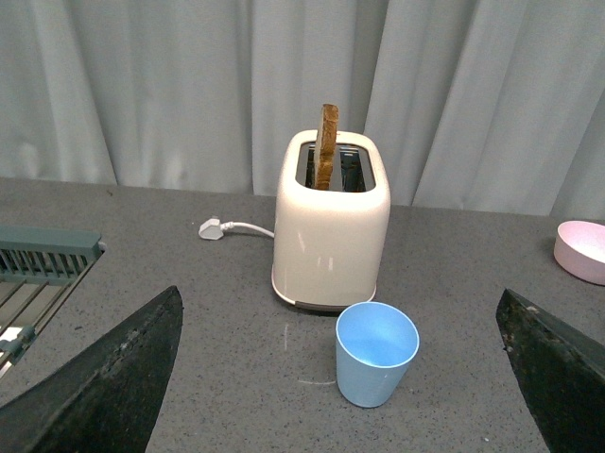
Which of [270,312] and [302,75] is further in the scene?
[302,75]

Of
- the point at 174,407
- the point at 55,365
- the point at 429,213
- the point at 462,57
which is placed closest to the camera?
the point at 174,407

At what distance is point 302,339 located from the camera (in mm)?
442

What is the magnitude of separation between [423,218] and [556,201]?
26.3 centimetres

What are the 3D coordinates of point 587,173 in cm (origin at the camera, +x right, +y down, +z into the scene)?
(51.7, -10.7, 67.7)

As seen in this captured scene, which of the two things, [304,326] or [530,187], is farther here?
[530,187]

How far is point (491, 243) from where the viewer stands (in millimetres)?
630

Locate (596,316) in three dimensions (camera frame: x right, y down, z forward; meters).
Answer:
(0.393, 0.113, 0.499)

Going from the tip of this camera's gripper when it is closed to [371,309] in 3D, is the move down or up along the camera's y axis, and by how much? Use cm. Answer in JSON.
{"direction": "down", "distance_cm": 6.1}

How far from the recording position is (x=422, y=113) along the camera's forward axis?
628 mm

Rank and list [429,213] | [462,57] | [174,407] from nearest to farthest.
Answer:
1. [174,407]
2. [462,57]
3. [429,213]

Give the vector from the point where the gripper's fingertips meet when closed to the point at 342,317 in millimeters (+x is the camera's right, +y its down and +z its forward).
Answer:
(29, 65, 266)

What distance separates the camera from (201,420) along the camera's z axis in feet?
1.165

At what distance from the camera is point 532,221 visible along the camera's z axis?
0.698 m

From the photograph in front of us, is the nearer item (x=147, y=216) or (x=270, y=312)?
(x=270, y=312)

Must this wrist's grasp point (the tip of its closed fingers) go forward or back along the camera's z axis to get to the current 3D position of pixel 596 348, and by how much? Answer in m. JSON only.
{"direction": "back", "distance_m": 0.027}

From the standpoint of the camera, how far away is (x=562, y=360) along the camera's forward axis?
0.077 m

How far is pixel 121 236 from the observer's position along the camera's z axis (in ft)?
1.956

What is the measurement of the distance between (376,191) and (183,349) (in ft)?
0.906

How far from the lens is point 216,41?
0.589 meters

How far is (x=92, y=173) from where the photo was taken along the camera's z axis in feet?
2.382

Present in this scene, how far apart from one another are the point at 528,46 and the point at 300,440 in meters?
0.618

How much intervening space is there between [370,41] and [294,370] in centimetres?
49.5

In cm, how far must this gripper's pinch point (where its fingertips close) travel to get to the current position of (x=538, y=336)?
4.6

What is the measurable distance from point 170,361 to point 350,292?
37.2cm

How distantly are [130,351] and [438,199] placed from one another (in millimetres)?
698

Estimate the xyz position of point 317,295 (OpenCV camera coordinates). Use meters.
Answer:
(0.018, 0.076, 0.450)
